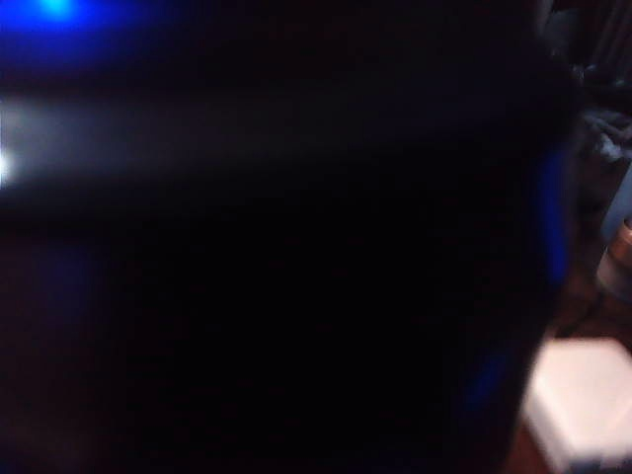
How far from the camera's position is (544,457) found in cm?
25.5

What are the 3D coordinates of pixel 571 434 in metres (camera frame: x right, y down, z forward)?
(0.133, 0.105, 0.239)

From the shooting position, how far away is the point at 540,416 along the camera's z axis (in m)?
0.258

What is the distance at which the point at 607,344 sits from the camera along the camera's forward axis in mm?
301

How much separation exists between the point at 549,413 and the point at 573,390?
0.025 metres

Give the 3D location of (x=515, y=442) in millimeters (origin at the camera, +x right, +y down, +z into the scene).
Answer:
(112, 120, 261)

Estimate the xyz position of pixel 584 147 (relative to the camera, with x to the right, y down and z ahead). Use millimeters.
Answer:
(401, -134, 690)

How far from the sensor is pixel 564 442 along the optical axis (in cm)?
23.9

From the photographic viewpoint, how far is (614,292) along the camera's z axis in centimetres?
38.4

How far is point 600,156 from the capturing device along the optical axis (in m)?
0.674

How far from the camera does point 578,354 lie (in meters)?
0.290

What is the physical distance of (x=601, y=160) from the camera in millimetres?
667

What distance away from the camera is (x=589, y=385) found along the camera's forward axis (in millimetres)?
268

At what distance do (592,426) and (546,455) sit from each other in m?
0.030
